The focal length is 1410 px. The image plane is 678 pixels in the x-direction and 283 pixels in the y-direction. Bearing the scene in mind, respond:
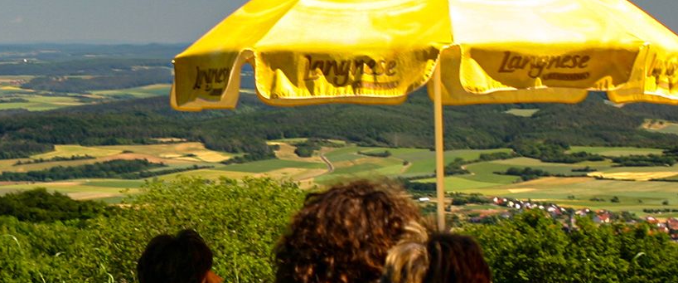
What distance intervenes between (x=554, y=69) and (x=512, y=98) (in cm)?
50

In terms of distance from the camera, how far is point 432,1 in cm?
509

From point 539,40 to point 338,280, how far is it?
1.42 m

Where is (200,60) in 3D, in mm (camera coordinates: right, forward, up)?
(-532, 5436, 314)

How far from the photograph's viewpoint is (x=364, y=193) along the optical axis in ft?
13.2

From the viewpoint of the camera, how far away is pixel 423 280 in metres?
3.17

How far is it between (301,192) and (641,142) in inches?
2416

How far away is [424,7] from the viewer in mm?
5071

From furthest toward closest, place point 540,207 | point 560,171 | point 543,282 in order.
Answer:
point 560,171 > point 540,207 > point 543,282

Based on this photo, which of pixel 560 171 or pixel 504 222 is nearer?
pixel 504 222

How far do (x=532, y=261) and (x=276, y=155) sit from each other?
54.7 metres

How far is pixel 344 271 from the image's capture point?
392cm

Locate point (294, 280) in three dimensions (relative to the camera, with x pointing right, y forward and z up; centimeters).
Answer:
(-12, 394, -39)

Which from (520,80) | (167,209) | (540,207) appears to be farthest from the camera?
(540,207)

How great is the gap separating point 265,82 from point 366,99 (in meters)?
0.39

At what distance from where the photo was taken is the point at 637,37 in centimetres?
511

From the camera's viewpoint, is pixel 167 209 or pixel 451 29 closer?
pixel 451 29

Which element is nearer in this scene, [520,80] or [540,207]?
[520,80]

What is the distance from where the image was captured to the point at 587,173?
66.8 metres

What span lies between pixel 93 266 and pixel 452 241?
54.6ft

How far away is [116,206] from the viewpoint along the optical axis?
22.9 meters

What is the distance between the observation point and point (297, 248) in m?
3.96

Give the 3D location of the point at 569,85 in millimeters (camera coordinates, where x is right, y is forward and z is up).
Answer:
(776, 4926, 188)
